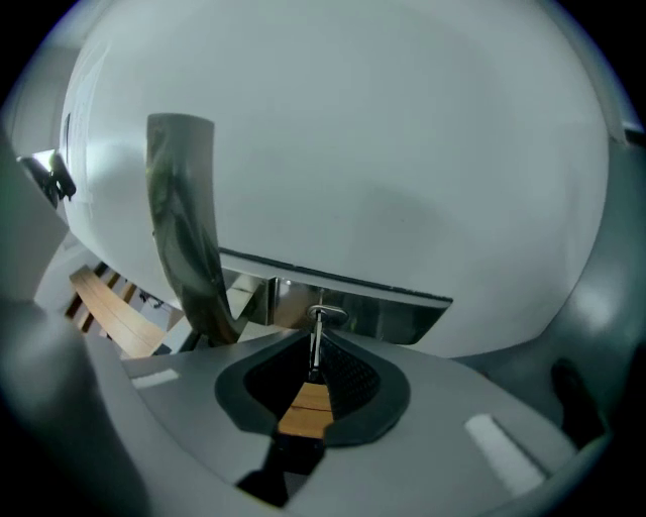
How much distance separates the camera from pixel (297, 125) in millimeters?
74 mm

How far away from the viewer does pixel (223, 232) sit in millimeters?
113 mm

Along the optical axis, what's the offset from pixel (342, 379) to pixel (234, 214) in millimeters?
29 mm

what depth is pixel (306, 208) at
Report lengths in millimeters.
98 mm

What depth does the camera see pixel (276, 194) at in millimeters?
95 mm

How far is pixel (306, 208) to pixel (342, 379) in millimeters?
110 mm

Pixel (223, 232) to pixel (297, 125), how far in millimeters?
97 mm

